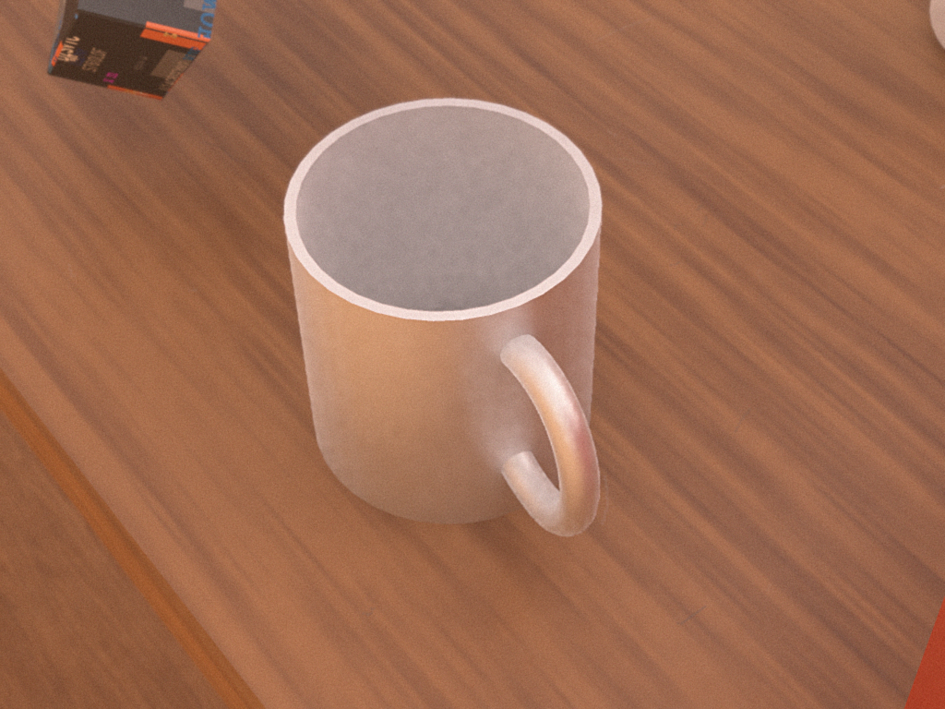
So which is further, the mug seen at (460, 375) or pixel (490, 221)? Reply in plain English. Of the mug seen at (460, 375) and pixel (490, 221), the one with the larger depth is pixel (490, 221).
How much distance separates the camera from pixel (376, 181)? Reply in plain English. The distance between the lens and pixel (376, 181) is 462 mm.
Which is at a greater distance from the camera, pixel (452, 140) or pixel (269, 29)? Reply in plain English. Measured from the camera, the farther of pixel (452, 140) and pixel (269, 29) is pixel (269, 29).
